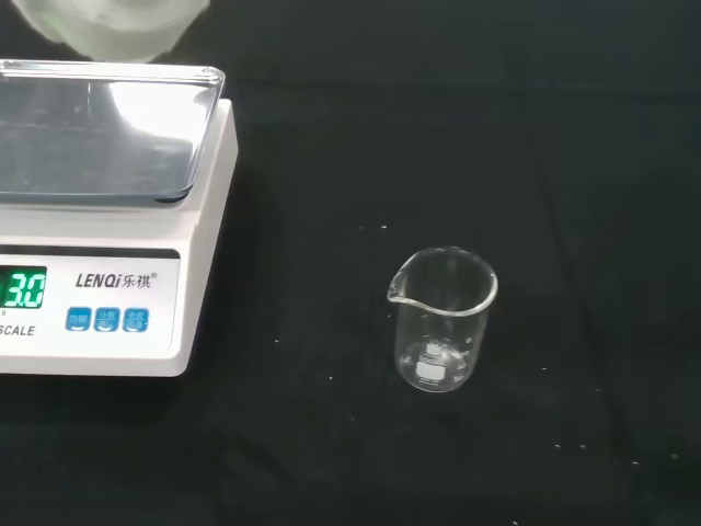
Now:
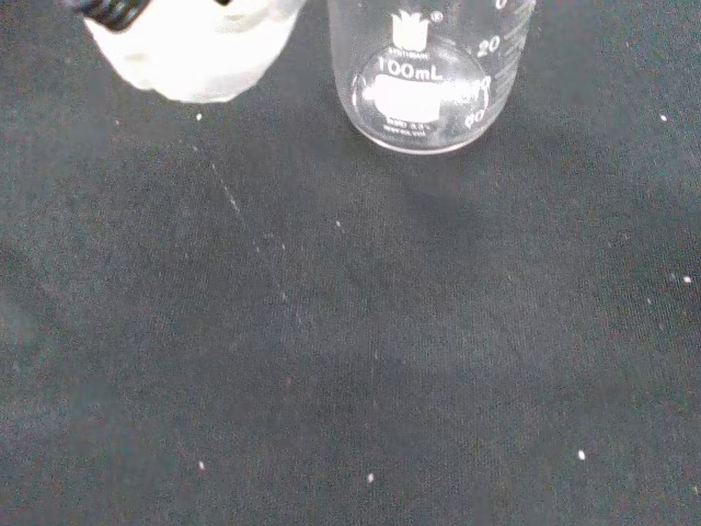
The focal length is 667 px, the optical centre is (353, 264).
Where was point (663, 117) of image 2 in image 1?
[546, 372]
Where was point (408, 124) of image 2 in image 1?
[429, 380]
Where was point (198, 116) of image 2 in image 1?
[332, 376]
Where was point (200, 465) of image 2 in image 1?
out of view
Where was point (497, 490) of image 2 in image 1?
out of view
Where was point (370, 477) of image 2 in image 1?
out of view
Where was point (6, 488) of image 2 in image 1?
out of view
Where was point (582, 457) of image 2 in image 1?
out of view
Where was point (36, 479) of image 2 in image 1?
out of view
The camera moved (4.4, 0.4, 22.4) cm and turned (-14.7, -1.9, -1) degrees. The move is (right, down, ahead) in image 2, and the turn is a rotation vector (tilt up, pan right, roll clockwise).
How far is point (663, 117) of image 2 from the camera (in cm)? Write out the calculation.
Same point in image 1: (546, 372)
Lens distortion: small
With the camera's turn undone = (546, 372) rotated by (14.7, 1.9, 1) degrees = (568, 204)
Disparity in x = 568 - 663 = -95 px
Pixels from centre = 568 - 353 = 215 px
Depth = (focal length * move right - pixels from centre * move ahead) / disparity = (667 * 4.4 - 215 * 22.4) / (-95) = (2934.8 - 4816) / (-95) = -1881.2 / (-95) = 19.8 cm
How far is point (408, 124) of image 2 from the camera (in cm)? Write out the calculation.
Same point in image 1: (429, 380)
Lens distortion: small
With the camera's turn undone = (429, 380) rotated by (14.7, 1.9, 1) degrees = (450, 209)
Disparity in y = 209 - 124 = 85 px
Pixels from centre = 209 - 264 = -55 px
Depth = (focal length * move down - pixels from centre * move ahead) / disparity = (667 * 0.4 - (-55) * 22.4) / 85 = (266.8 - (-1232)) / 85 = 1498.8 / 85 = 17.6 cm
